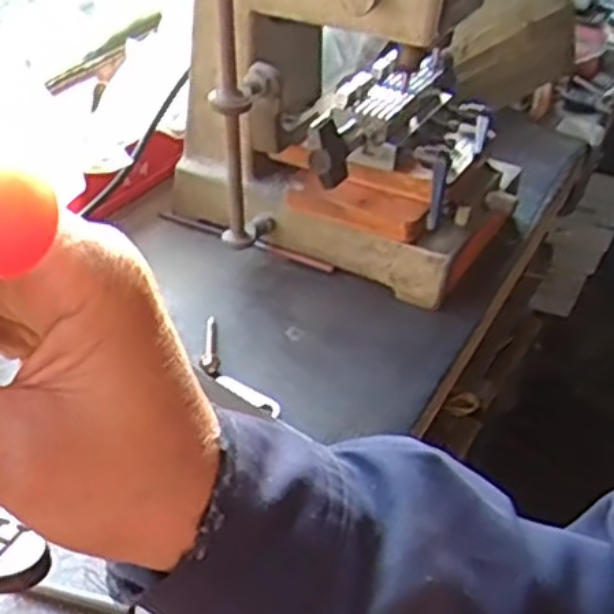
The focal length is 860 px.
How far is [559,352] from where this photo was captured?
1.325 meters

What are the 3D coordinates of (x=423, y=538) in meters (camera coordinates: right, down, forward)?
(0.035, 0.070, 0.260)

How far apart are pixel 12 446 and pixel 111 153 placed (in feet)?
1.525

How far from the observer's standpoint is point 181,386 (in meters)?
0.225

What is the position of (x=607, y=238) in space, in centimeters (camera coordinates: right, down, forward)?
(36.0, -8.0, 108.6)

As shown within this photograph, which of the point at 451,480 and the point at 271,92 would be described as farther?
the point at 271,92

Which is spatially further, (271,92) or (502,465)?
(502,465)

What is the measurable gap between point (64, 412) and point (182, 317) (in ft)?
1.114

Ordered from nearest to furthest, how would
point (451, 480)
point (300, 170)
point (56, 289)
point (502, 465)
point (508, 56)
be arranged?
point (56, 289), point (451, 480), point (300, 170), point (508, 56), point (502, 465)

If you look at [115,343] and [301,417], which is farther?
[301,417]

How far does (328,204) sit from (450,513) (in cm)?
32.4

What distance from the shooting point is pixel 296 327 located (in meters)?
0.550

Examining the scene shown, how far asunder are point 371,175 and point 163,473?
374 millimetres

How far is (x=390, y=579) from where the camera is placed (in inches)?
10.02

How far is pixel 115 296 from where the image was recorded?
20.8 cm

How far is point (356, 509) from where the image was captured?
26.2 cm

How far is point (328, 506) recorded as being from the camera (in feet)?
0.836

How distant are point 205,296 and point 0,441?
365mm

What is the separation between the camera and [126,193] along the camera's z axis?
64.2 cm

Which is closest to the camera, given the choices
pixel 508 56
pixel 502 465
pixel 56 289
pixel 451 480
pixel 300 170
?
pixel 56 289

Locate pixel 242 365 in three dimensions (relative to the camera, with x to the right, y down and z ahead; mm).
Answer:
(-39, 35, 516)

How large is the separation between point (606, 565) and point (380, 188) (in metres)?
0.305

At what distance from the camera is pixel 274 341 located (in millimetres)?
538
